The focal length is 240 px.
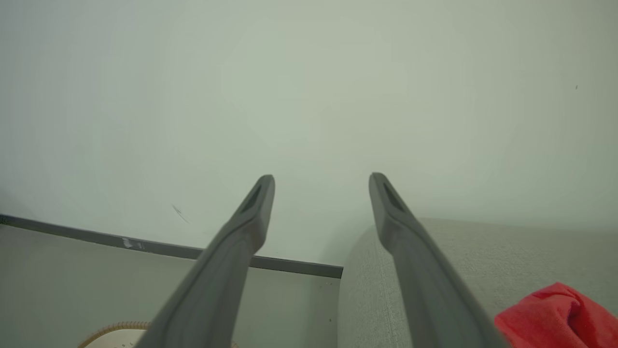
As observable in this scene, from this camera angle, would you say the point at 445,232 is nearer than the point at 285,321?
Yes

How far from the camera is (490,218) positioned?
1.721 ft

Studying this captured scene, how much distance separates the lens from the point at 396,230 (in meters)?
0.079

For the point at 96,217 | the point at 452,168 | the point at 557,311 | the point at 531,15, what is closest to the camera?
the point at 557,311

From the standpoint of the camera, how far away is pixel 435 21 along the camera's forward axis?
36.6cm

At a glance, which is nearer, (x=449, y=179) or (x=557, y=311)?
(x=557, y=311)

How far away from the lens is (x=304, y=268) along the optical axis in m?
0.675

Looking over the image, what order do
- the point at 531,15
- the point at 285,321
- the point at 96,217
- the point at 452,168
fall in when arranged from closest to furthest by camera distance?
the point at 531,15, the point at 452,168, the point at 285,321, the point at 96,217

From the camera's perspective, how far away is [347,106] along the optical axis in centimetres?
44.9

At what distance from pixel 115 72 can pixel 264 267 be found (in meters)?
0.587

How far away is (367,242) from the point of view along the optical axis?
39.1cm

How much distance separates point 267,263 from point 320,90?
19.44 inches

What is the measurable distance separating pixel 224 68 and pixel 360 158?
0.317 m

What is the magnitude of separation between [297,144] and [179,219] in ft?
1.332

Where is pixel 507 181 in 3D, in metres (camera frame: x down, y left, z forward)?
(0.017, -0.401, 0.479)

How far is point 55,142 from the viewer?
0.573m

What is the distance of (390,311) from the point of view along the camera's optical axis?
0.271 m

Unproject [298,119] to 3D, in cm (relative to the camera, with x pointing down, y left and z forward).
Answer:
(-10.6, 2.2, 47.4)

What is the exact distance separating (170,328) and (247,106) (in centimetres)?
46.4

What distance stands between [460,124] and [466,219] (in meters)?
0.228

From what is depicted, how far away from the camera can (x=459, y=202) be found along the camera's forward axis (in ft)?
1.693

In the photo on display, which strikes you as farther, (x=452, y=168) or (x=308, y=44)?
(x=452, y=168)

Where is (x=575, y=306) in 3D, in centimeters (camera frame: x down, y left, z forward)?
(9.0, -17.9, 15.0)
